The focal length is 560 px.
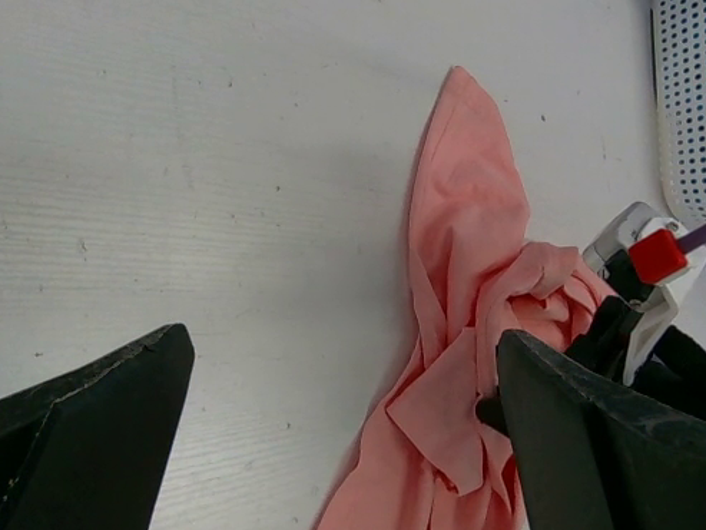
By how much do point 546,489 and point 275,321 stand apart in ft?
0.750

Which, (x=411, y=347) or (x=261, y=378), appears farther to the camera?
(x=411, y=347)

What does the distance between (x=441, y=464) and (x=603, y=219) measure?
1.096 ft

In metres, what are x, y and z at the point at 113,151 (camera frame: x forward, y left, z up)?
(0.272, 0.115, 0.055)

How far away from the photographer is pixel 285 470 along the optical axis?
320 millimetres

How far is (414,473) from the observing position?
14.57 inches

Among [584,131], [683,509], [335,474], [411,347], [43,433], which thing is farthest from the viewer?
[584,131]

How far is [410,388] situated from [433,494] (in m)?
0.075

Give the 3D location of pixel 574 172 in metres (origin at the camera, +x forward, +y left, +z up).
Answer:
(0.537, -0.213, 0.088)

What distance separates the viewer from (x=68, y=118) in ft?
0.853

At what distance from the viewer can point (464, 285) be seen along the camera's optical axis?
37.8 centimetres

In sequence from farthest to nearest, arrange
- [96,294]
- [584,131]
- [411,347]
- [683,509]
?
[584,131]
[411,347]
[96,294]
[683,509]

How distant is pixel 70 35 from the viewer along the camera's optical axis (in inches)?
10.34

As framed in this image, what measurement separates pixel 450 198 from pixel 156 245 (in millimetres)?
214

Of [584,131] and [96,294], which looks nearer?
[96,294]

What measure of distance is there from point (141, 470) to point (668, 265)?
225 mm

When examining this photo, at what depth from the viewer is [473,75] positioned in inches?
17.65

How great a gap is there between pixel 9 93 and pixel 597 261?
0.273 m

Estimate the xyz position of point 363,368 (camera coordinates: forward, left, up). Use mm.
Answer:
(360, -6, -67)

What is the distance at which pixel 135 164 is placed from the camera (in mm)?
278

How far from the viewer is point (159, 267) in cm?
28.2

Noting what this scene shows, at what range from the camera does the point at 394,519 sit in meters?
0.365

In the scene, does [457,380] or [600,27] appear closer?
[457,380]
